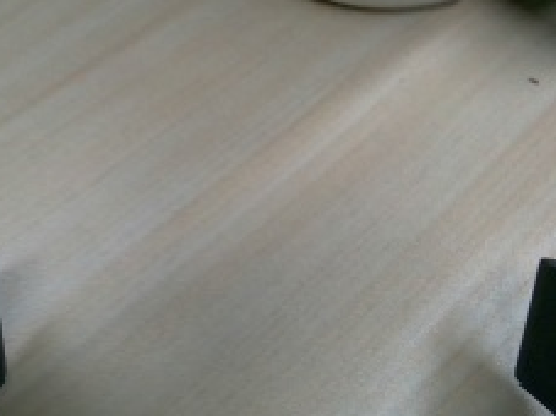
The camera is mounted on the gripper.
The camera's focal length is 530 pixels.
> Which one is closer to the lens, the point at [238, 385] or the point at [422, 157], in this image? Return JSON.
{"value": "point at [238, 385]"}
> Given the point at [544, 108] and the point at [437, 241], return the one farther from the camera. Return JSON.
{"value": "point at [544, 108]"}
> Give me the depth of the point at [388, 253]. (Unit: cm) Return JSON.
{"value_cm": 11.3}
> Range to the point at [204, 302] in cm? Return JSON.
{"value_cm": 10.3}
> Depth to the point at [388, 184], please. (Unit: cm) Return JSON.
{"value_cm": 12.2}
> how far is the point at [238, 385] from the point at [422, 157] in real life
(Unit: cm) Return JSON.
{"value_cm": 6.7}
